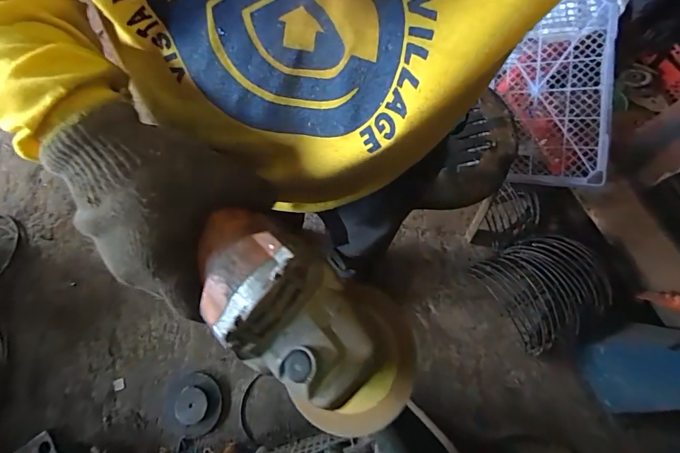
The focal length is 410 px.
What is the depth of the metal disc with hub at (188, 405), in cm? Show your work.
Edges: (193, 371), (193, 439)
Actual size ~ 17.3 cm
Size in pixels = 439 - 371 = 68 px
Distance = focal length * actual size / size in pixels = 410 * 17.3 / 68 = 104.3 cm
